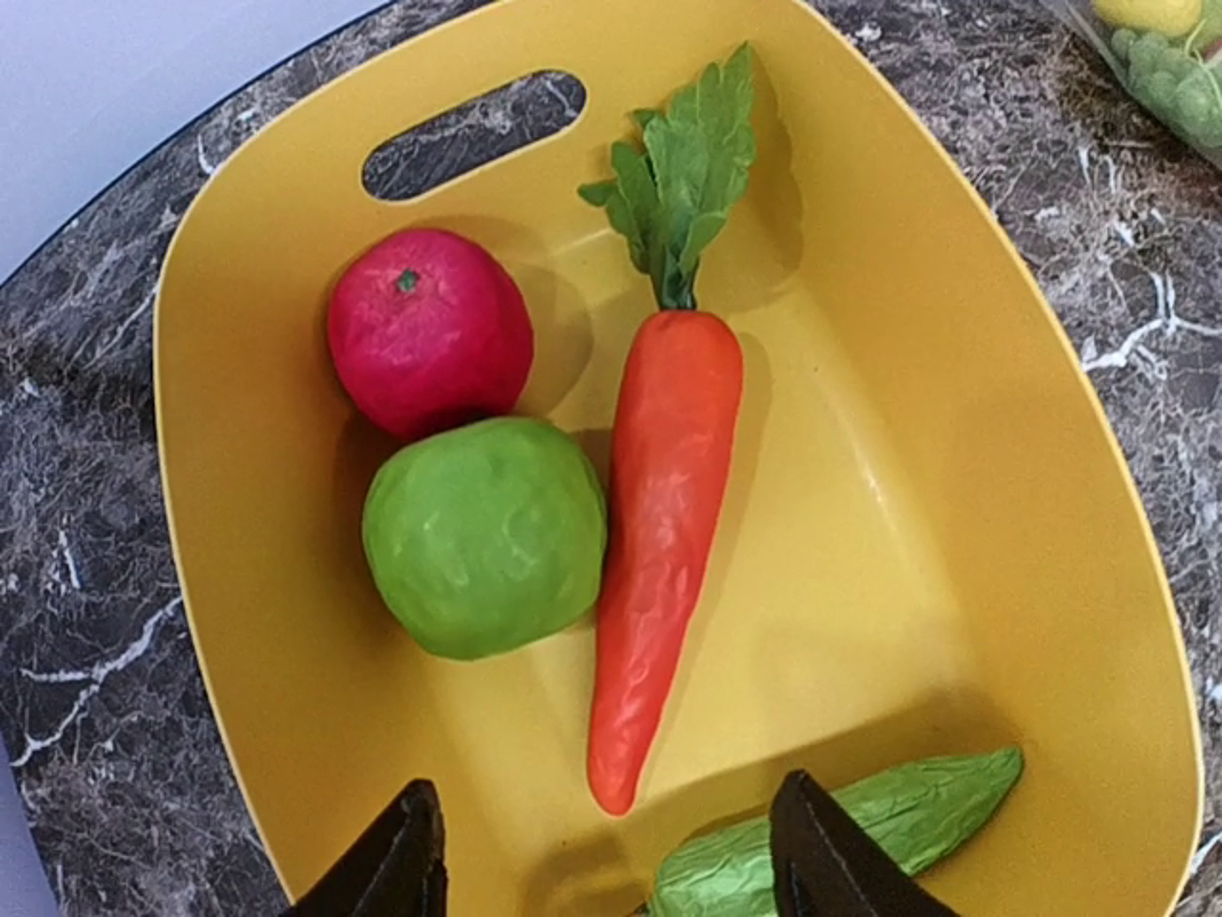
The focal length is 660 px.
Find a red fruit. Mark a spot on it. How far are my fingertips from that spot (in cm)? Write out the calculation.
Where the fingertips would meet: at (610, 807), depth: about 9.2 cm
Red fruit: at (430, 331), depth: about 19.9 cm
Ahead = object depth - fingertip depth = 19.9 - 9.2 = 10.7 cm
Right of the fingertips: about -5.4 cm
Down from the fingertips: about -9.4 cm
Total distance = sqrt(ahead^2 + right^2 + down^2) = sqrt(10.7^2 + (-5.4)^2 + (-9.4)^2) = 15.2 cm
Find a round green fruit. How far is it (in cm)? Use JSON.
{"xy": [487, 537], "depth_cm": 17.4}
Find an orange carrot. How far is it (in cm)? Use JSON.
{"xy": [650, 554], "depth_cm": 20.3}
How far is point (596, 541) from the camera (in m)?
0.19
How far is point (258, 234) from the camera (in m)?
0.19
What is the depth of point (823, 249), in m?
0.21
